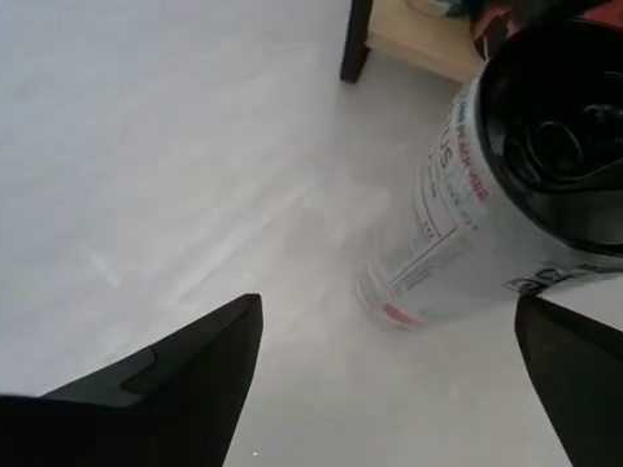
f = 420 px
Say how the jaws should travel, in their own frame, to arrive at the white canned beverage at (x=569, y=186). Give it in millimetres.
You'd move 38 mm right, 35 mm up and 6 mm back.
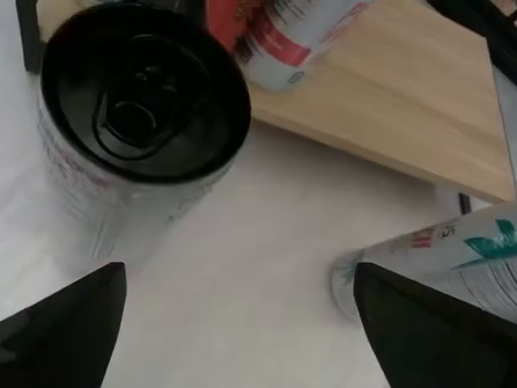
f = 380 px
Say how the jaws should travel, in their own frame, to arrive at the white canned beverage at (x=296, y=29). Give it in millimetres.
You'd move 41 mm right, 80 mm up and 134 mm forward.
